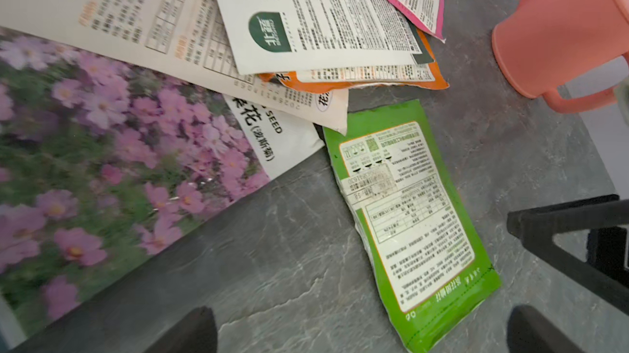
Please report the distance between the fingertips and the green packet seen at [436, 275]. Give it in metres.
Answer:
0.138
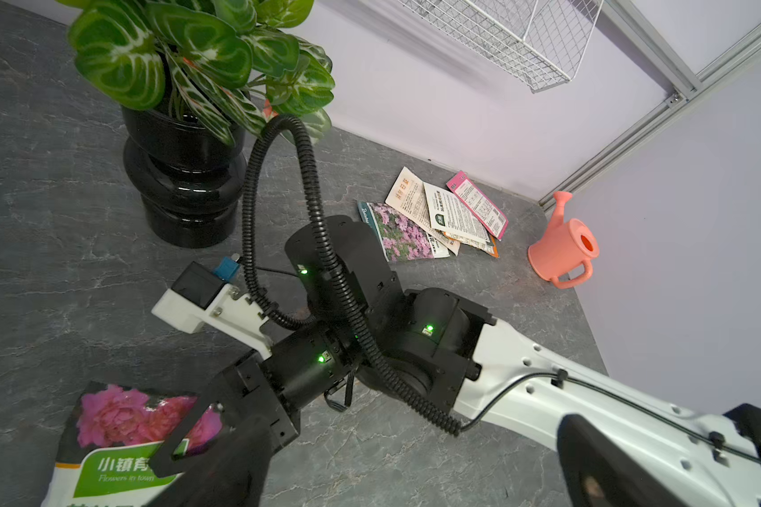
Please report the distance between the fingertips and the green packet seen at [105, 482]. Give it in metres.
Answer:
0.312
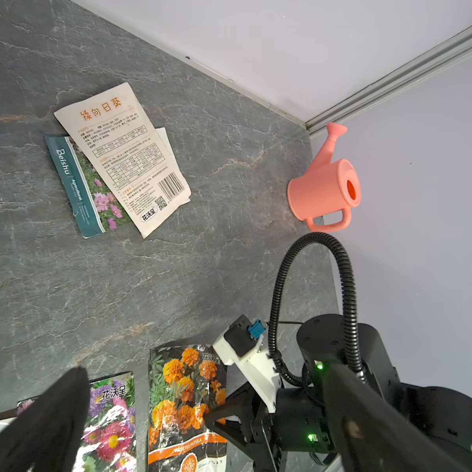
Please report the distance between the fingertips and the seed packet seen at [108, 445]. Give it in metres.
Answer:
0.265
